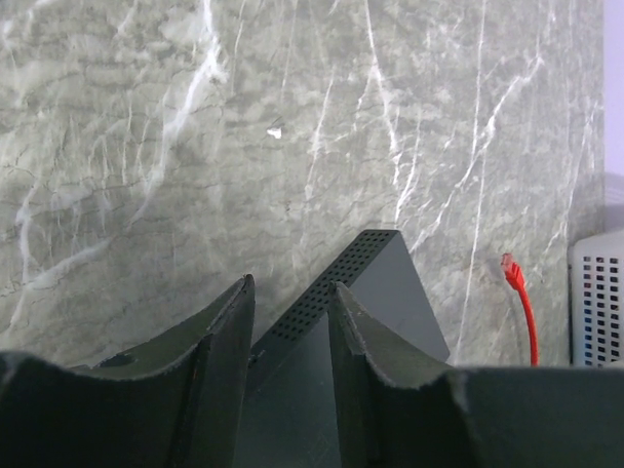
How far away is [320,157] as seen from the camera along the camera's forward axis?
216mm

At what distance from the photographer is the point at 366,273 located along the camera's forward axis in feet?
0.67

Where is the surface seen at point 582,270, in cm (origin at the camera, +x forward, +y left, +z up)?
(46.9, -31.6, -4.3)

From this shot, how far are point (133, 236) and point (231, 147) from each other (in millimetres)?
58

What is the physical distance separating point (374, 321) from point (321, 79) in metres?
0.15

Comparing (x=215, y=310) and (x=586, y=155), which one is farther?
(x=586, y=155)

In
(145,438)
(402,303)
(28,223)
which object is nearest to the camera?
(145,438)

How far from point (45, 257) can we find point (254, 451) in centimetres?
10.7

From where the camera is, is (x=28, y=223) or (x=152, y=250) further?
(x=152, y=250)

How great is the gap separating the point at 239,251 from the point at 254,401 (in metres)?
0.07

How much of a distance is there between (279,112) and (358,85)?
6.4 centimetres

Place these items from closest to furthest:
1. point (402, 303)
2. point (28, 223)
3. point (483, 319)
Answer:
1. point (28, 223)
2. point (402, 303)
3. point (483, 319)

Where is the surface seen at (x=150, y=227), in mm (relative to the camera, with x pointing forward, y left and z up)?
(157, 64, 3)

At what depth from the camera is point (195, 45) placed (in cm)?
16.9

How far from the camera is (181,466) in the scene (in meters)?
0.07

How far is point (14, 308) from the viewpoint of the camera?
12.8cm

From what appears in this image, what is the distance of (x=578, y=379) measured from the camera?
33mm

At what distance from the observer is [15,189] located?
0.13 metres

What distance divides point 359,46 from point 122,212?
0.17 metres

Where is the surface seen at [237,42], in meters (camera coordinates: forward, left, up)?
(0.182, 0.034, 0.087)

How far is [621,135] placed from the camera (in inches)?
23.44

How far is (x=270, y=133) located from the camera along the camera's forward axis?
19.5 centimetres
